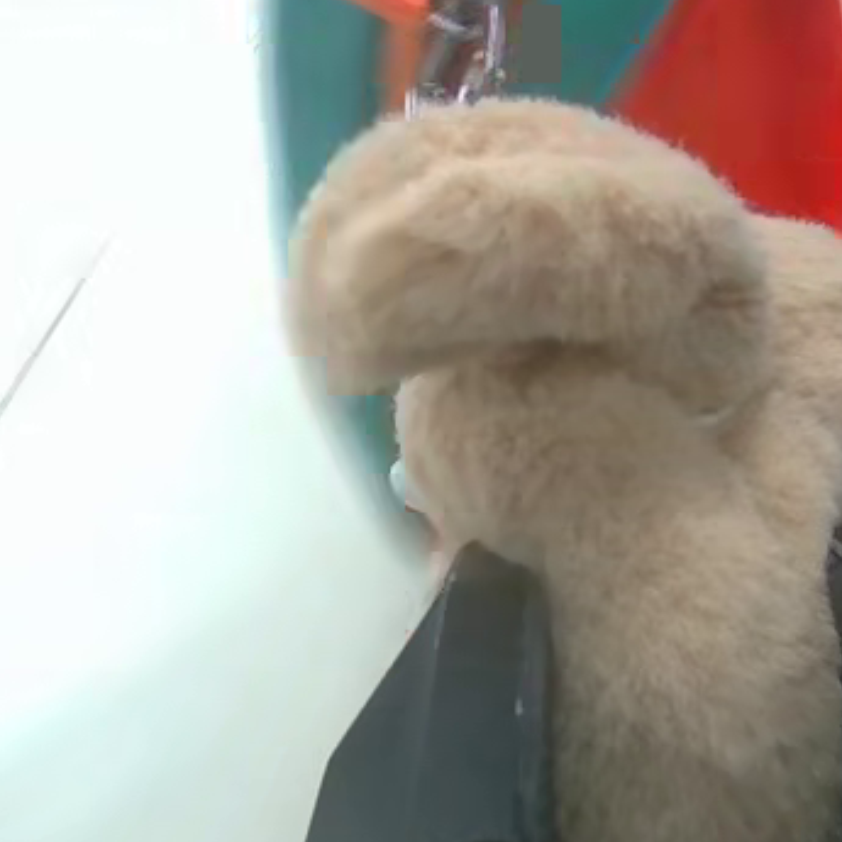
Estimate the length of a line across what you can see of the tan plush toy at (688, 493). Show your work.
Actual size: about 6.2 cm
Endpoints: (493, 101), (841, 798)
Size in the image = sqrt((841 - 493)^2 + (798 - 101)^2) = 779 px
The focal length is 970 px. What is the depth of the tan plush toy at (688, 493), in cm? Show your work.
Distance = focal length * actual size / size in the image = 970 * 6.2 / 779 = 7.7 cm
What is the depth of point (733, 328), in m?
0.082
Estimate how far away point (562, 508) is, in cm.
7.8
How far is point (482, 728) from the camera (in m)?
0.064
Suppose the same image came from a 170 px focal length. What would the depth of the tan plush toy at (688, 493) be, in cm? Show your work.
Distance = focal length * actual size / size in the image = 170 * 6.2 / 779 = 1.4 cm
